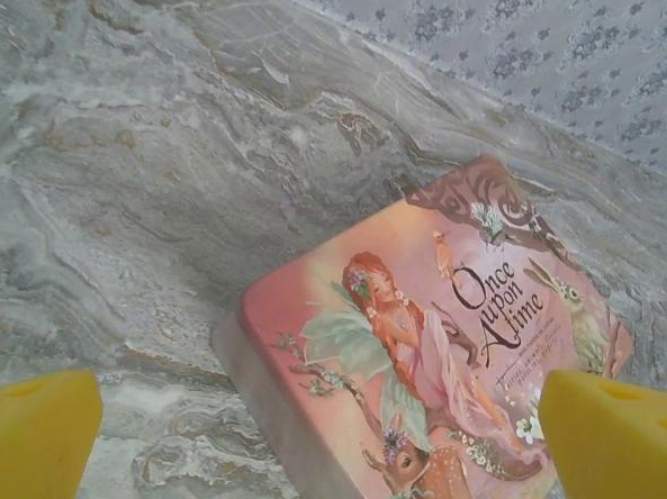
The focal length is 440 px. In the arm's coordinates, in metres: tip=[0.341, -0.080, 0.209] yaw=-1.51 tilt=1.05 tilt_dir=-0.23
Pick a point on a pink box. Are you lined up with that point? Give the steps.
Pink box: at (388, 359)
Where the gripper would land if lowered vertically: (156, 447)
Gap right in the picture ≈ 0.101 m
Gap up in the picture ≈ 0.043 m
Picture right, in the arm's axes = (cos(yaw), sin(yaw)) = (cos(-1.51), sin(-1.51)) = (0.061, -0.998)
Picture up, in the arm's axes = (-sin(yaw), cos(yaw)) = (0.998, 0.061)
Move = gap right × picture right + gap up × picture up = 0.101 × (0.061, -0.998) + 0.043 × (0.998, 0.061) = (0.049, -0.098) m
New position = tip + move = (0.341, -0.080) + (0.049, -0.098) = (0.390, -0.178) m
Length of the move = √(0.049² + (-0.098)²) = 0.110 m
Lined up (within 0.02 m)? 0.110 ≥ 0.02, so no
